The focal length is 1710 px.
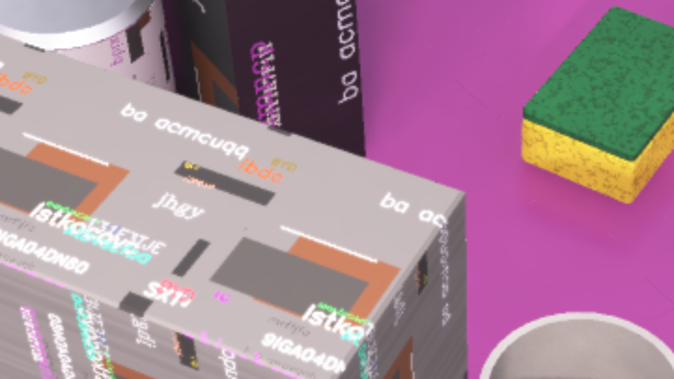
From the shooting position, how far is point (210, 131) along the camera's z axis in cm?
35.0

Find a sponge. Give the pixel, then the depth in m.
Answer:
(618, 103), 0.737 m

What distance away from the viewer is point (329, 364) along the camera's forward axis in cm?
30.5

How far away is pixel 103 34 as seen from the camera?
2.203 ft

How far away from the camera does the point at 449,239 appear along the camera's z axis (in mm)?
334

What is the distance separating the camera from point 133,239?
0.329 meters
